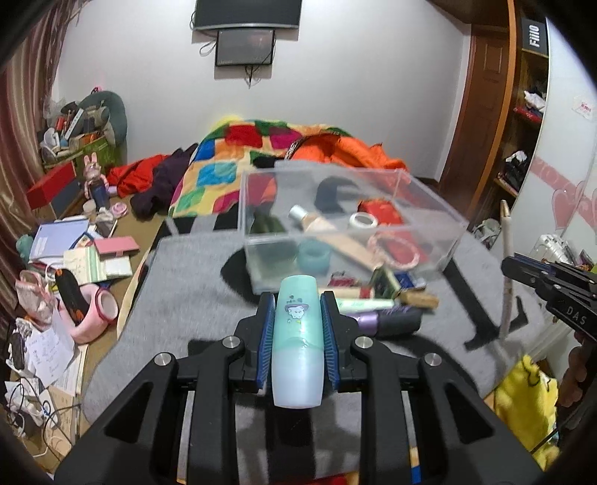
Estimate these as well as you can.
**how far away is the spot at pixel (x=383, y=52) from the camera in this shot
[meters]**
~1.321m

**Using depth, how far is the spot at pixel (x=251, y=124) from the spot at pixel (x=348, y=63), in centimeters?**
~119.2cm

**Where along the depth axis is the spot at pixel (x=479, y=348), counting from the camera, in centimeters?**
~16.6cm

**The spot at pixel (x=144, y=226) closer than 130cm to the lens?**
yes

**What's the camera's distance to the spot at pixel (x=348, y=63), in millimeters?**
~1376mm

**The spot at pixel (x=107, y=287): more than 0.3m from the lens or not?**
yes

